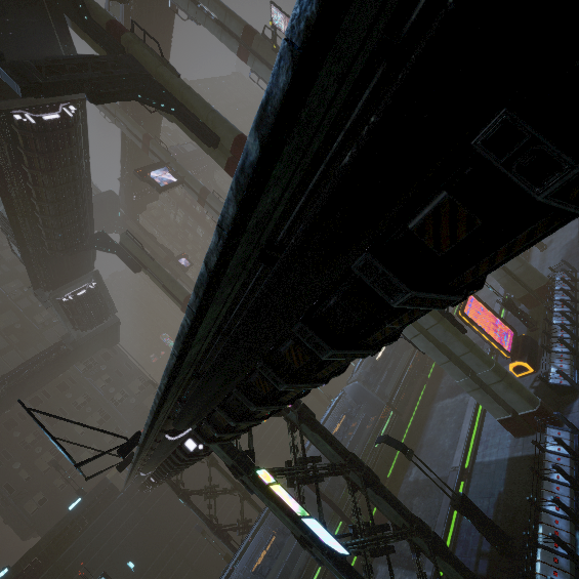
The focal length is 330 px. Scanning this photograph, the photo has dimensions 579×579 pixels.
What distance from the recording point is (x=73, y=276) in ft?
100

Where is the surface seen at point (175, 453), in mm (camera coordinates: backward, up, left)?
(-12286, -6137, 4284)

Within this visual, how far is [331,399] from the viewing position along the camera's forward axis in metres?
37.9

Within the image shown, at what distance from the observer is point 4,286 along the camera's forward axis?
141 ft

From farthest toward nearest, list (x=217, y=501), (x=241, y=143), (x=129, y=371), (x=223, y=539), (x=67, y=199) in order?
(x=129, y=371), (x=217, y=501), (x=67, y=199), (x=223, y=539), (x=241, y=143)

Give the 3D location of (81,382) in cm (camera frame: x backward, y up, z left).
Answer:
(-4216, -1204, 2700)

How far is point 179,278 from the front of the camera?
47.6 metres

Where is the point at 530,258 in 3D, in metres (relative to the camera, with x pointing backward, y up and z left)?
(-28.98, 2.72, -21.01)

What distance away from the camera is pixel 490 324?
87.4 ft

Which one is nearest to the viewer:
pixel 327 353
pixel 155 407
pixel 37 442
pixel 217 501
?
pixel 327 353

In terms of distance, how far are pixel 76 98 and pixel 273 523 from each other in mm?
28373

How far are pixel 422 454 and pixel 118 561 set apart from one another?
86.1 ft

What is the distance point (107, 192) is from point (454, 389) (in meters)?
47.1

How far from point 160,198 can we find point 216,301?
246ft

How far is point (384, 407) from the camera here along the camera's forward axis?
24250mm

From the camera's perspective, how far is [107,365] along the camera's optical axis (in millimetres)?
44459

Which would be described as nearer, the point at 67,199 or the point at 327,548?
the point at 327,548

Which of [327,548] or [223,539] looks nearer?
[327,548]

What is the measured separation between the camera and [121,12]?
30557 millimetres

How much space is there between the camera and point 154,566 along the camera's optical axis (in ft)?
91.0

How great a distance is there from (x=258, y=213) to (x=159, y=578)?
36.5 meters

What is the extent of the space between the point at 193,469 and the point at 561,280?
34.2 m
